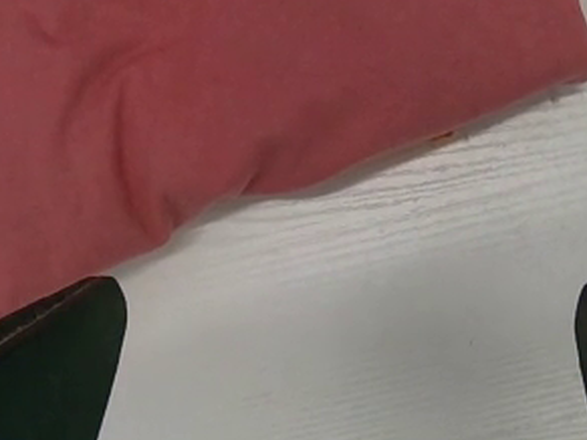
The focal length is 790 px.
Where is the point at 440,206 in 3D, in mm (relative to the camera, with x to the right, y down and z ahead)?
(58, -5, 306)

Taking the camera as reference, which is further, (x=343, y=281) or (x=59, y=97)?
(x=343, y=281)

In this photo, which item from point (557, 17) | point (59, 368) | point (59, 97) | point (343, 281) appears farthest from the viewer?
point (343, 281)

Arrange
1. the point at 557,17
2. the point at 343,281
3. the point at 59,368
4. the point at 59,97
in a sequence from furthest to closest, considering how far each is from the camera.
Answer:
the point at 343,281, the point at 59,97, the point at 557,17, the point at 59,368

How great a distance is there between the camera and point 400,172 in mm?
309

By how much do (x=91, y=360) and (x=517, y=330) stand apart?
0.201m

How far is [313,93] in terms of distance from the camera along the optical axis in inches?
10.57

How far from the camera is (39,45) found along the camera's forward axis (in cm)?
29.1

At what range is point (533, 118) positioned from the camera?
0.299m

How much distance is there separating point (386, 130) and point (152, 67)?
9.2 centimetres

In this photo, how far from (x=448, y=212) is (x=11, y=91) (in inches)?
6.58

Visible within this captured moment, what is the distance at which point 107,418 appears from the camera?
33.2 cm

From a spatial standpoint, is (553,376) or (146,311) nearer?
(553,376)

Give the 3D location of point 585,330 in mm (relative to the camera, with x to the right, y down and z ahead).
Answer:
(53, 20, 139)

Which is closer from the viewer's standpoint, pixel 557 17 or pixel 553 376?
pixel 557 17

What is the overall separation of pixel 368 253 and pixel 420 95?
0.073 metres

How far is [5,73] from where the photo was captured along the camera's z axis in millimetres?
291

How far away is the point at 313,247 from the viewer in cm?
31.6

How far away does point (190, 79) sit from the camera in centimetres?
29.1

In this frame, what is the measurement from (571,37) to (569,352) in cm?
12.0

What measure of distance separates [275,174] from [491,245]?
89mm

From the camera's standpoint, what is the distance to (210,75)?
0.945 ft

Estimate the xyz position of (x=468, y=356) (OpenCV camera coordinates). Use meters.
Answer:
(0.069, 0.053, 0.304)
